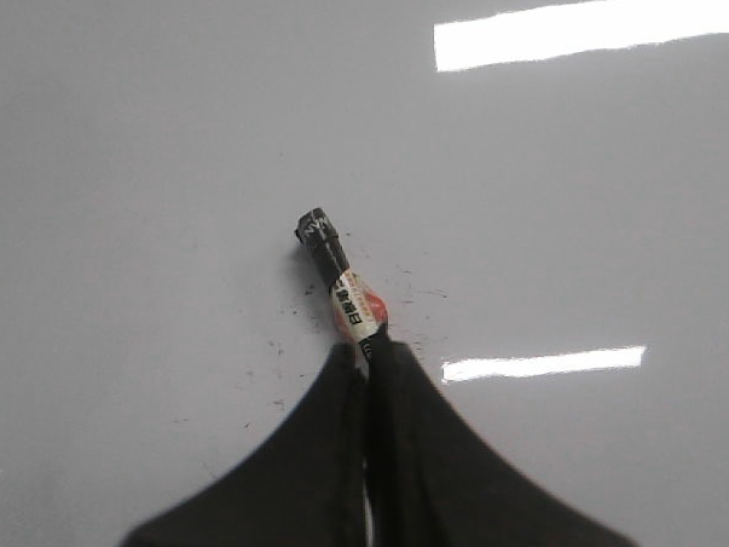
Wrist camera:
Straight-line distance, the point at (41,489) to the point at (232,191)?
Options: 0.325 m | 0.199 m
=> 0.199 m
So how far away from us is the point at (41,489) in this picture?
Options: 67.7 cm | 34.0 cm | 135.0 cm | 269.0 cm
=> 34.0 cm
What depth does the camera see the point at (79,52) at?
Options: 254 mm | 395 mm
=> 395 mm
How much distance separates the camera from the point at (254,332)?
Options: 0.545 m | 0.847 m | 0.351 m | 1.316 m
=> 0.351 m
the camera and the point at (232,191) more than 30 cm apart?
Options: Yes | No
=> Yes
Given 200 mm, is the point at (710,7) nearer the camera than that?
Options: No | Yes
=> No
